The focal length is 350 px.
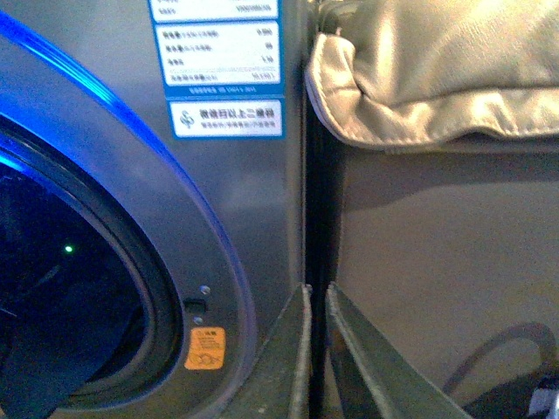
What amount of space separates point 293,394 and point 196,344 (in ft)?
0.931

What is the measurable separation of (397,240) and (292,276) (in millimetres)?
84

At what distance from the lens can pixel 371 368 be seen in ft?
0.223

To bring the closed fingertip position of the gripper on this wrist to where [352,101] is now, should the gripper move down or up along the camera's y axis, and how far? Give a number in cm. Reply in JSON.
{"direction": "up", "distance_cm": 8.0}

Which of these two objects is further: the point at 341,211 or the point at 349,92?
the point at 341,211

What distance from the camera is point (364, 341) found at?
75 millimetres

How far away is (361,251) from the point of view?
27.1 cm

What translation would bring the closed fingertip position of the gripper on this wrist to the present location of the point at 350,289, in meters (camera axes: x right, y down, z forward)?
(0.052, 0.042, 0.193)

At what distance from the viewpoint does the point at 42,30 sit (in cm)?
18.0

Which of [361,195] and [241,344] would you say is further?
[241,344]

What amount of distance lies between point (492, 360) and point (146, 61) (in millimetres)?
374

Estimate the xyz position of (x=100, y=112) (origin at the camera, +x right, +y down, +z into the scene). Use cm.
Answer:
(-10.5, -6.0, 20.3)

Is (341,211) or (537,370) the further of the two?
(537,370)

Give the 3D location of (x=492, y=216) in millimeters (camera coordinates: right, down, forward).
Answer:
(149, 2, 243)

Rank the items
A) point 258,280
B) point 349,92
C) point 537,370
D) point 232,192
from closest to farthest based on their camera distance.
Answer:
point 349,92, point 232,192, point 258,280, point 537,370

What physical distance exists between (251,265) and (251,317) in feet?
0.188

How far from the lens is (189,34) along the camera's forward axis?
0.174 m

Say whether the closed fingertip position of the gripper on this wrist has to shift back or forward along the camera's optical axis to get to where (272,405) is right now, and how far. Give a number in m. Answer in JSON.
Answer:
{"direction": "back", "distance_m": 0.042}

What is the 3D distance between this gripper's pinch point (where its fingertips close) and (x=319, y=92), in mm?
105

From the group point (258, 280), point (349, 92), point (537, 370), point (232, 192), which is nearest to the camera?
point (349, 92)

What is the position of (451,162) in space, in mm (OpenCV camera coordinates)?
(112, -33, 227)

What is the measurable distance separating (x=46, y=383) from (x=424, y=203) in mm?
433

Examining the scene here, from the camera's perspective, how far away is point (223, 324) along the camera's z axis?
0.300 metres

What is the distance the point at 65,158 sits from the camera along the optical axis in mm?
228

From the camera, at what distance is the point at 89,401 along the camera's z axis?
1.320ft

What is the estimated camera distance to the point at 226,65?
0.181 metres

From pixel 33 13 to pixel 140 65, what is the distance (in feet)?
0.184
